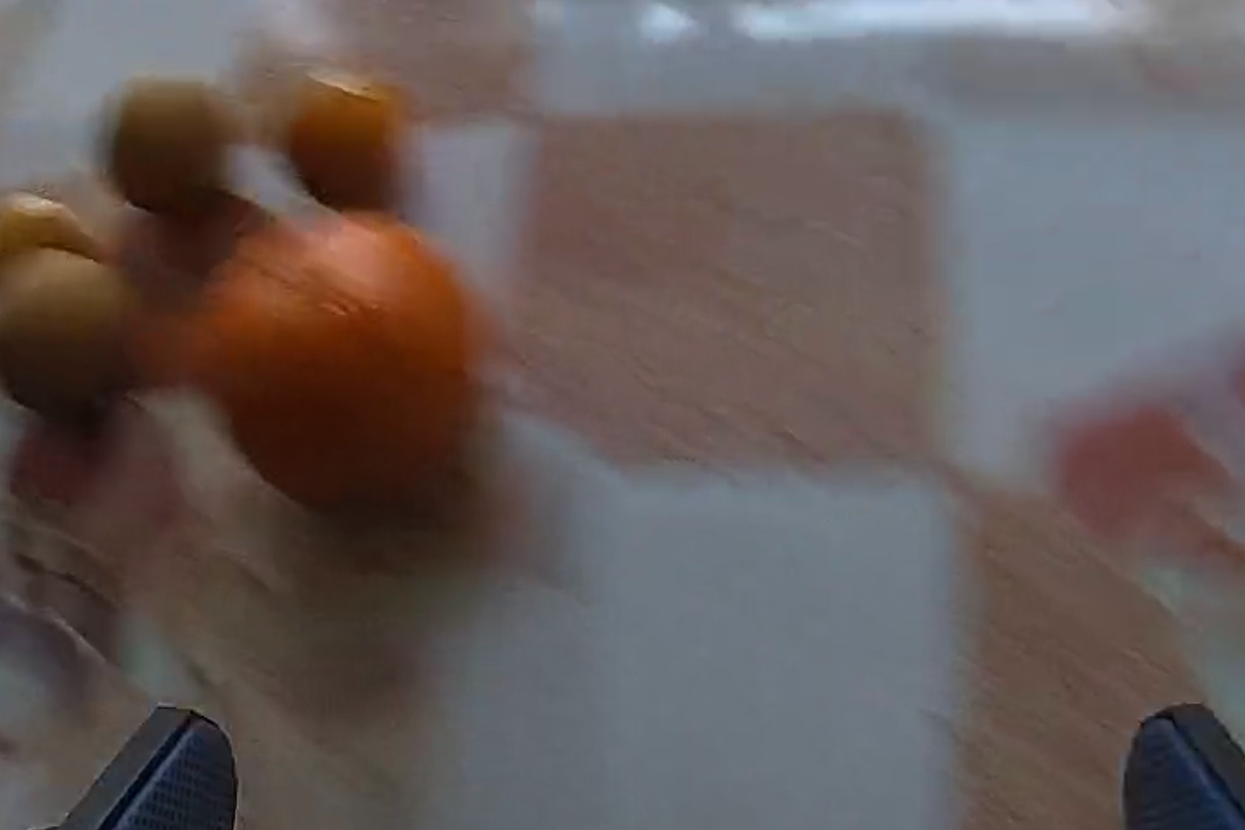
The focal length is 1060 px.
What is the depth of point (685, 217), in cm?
16.0
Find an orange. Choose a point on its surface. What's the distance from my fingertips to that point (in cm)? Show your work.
Where the fingertips would meet: at (683, 711), depth ≈ 12.9 cm
Orange: at (332, 348), depth ≈ 12.4 cm
Forward = object depth − fingertip depth = 12.4 − 12.9 = -0.5 cm
Right of the fingertips ≈ -4.2 cm
Down from the fingertips ≈ -4.5 cm
Total distance = √(forward² + right² + down²) = √((-0.5)² + (-4.2)² + (-4.5)²) = 6.2 cm
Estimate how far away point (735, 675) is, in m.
0.13
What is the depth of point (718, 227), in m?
0.16
